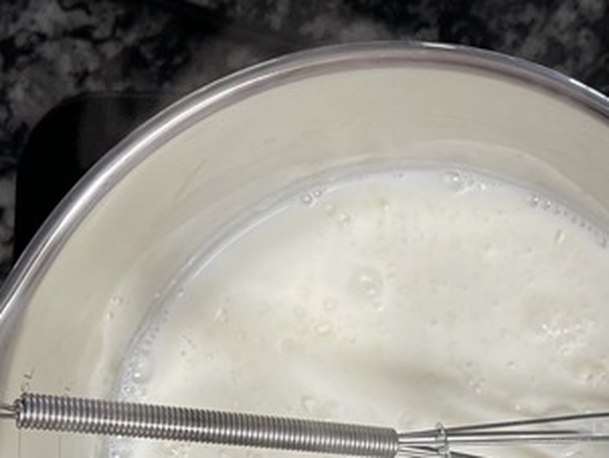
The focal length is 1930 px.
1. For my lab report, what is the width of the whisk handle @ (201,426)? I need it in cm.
approximately 0.7 cm
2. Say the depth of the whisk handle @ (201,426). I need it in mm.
approximately 439 mm
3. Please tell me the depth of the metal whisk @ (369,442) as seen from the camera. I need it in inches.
approximately 18.2 in
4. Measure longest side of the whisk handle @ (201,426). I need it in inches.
approximately 3.5 in
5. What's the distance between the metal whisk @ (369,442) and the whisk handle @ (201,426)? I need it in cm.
approximately 4.3 cm
